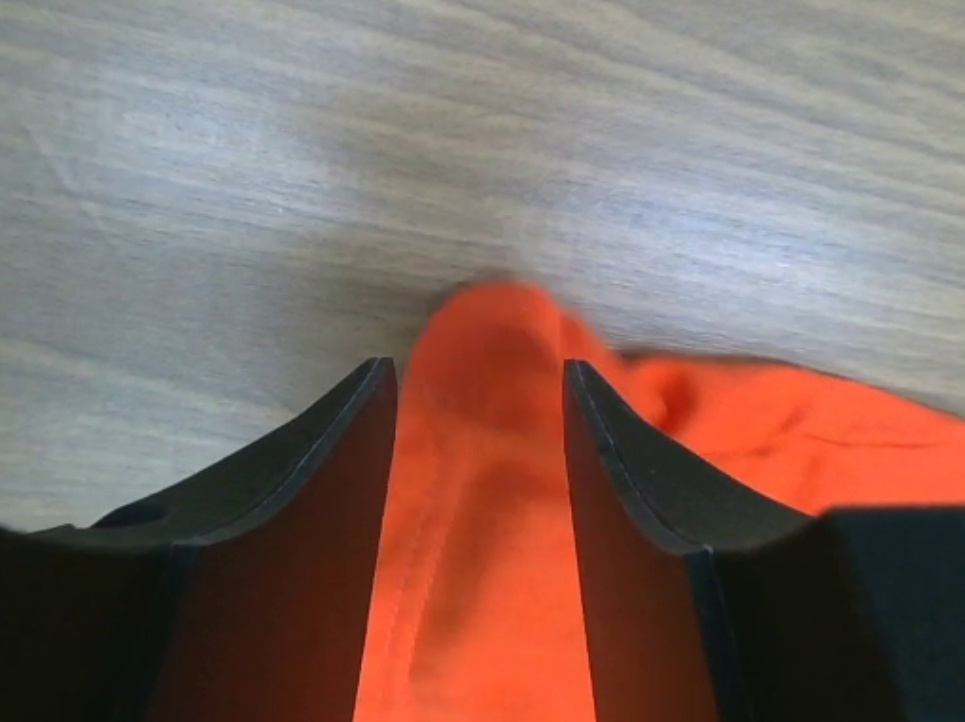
Give the distance from the end effector fingertips to the fabric at 475,643. [centimetres] Just the number.
Answer:
8.4
